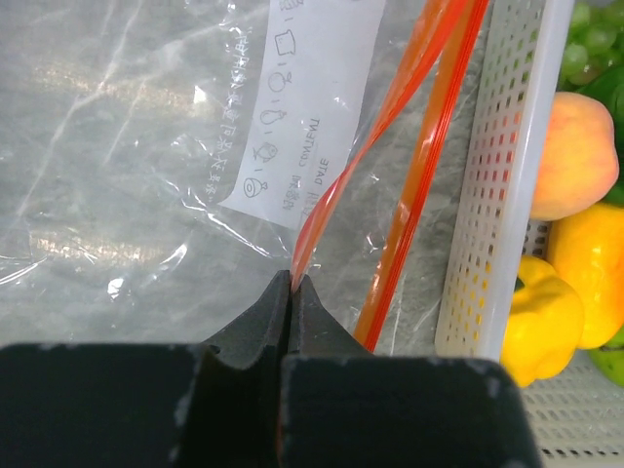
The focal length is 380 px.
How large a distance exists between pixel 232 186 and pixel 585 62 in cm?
24.0

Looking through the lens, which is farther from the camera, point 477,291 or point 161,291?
point 161,291

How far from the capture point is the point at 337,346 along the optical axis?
0.08 metres

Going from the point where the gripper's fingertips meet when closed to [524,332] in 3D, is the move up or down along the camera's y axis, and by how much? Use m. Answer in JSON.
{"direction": "down", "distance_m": 0.042}

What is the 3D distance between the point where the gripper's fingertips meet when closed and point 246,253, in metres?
0.12

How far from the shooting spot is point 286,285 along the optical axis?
128 millimetres

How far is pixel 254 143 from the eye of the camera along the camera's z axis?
0.826 feet

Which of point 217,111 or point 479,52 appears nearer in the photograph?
point 217,111

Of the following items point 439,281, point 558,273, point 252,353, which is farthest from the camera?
point 439,281

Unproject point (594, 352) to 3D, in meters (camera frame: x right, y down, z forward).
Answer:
(0.226, 0.092, 0.301)

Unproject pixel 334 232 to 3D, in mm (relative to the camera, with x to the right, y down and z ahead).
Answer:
(17, -3, 275)

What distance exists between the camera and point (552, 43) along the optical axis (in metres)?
0.17

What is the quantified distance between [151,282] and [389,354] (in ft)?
0.62

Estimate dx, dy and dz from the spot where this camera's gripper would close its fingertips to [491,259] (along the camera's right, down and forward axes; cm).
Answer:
(9.9, -0.6, 4.6)

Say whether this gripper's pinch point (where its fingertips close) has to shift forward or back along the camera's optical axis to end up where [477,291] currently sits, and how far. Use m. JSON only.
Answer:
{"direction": "forward", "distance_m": 0.068}

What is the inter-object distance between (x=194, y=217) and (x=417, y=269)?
16.9 cm

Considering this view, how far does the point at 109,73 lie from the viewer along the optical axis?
0.23 m

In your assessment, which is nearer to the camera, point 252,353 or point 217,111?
point 252,353

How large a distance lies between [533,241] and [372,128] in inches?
6.39

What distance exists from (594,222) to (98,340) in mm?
346

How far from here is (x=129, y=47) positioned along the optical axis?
0.741ft

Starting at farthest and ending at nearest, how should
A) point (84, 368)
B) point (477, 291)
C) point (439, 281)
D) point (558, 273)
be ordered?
1. point (439, 281)
2. point (558, 273)
3. point (477, 291)
4. point (84, 368)

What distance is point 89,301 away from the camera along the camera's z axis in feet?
0.82

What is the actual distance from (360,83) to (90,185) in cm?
18.7

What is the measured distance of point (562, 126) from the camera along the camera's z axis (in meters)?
0.21

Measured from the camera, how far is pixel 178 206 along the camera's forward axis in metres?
0.25

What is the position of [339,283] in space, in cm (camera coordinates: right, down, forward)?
(2.2, 3.5, 28.3)
